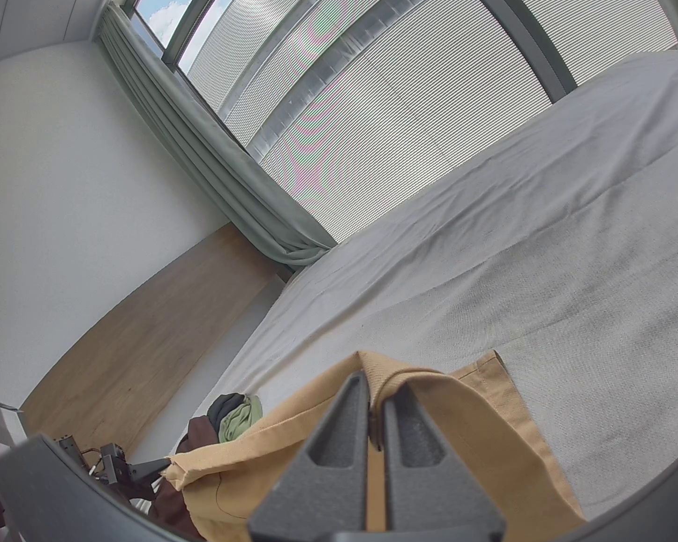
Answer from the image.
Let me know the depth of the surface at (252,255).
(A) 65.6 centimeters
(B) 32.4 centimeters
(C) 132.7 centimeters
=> C
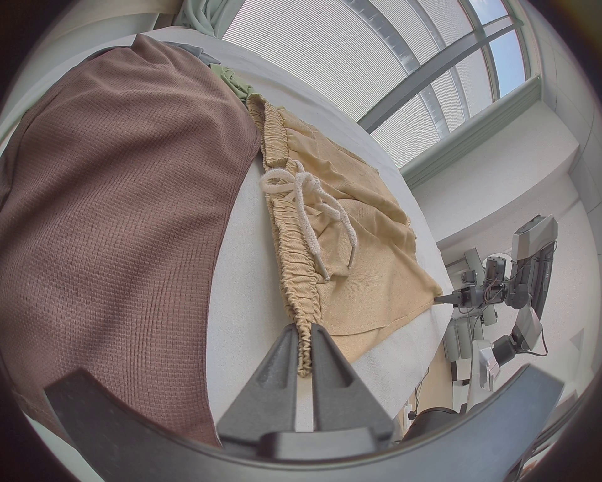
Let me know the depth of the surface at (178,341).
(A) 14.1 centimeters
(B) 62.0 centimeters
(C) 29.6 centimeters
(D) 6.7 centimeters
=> D
